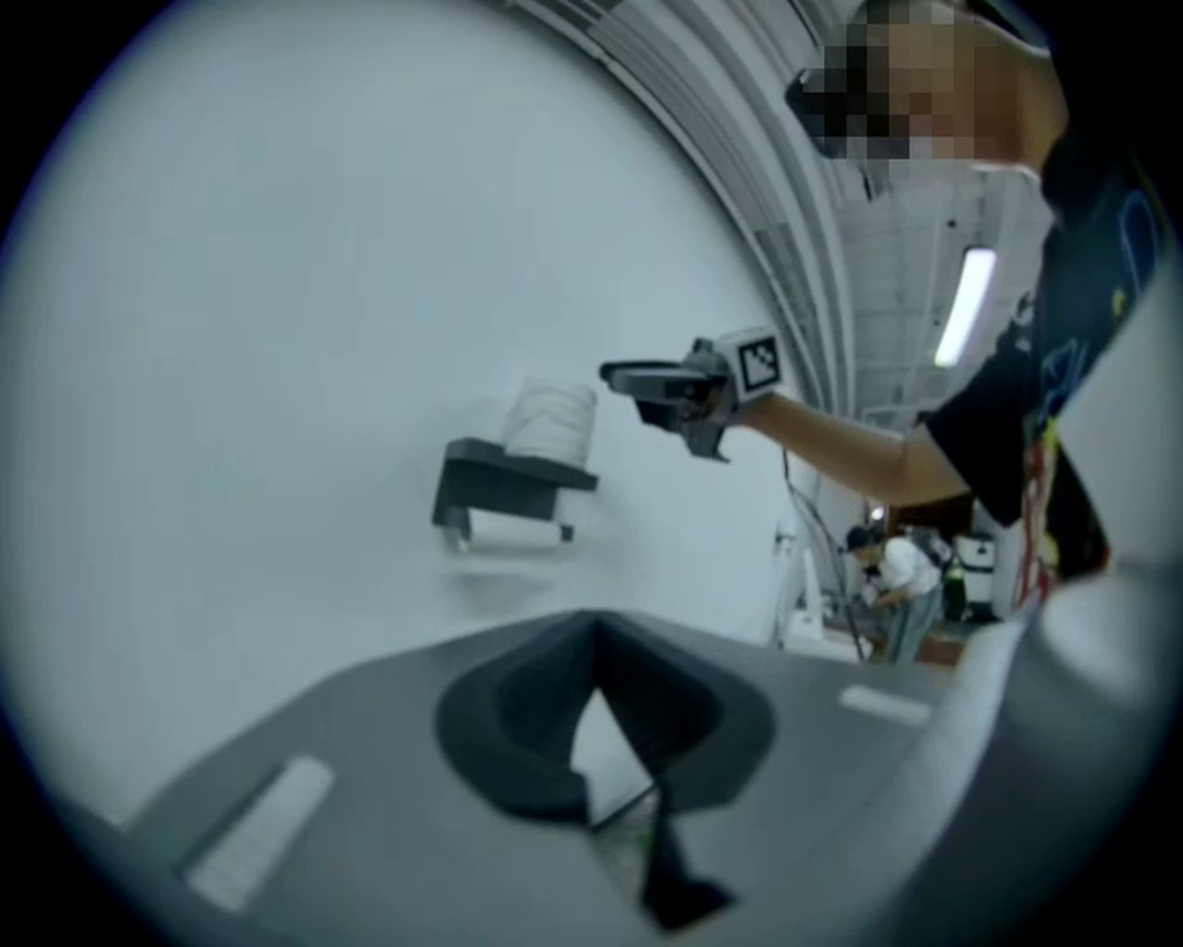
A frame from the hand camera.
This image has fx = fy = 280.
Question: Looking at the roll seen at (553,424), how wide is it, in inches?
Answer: 4.0

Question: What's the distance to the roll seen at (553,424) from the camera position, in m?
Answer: 0.299

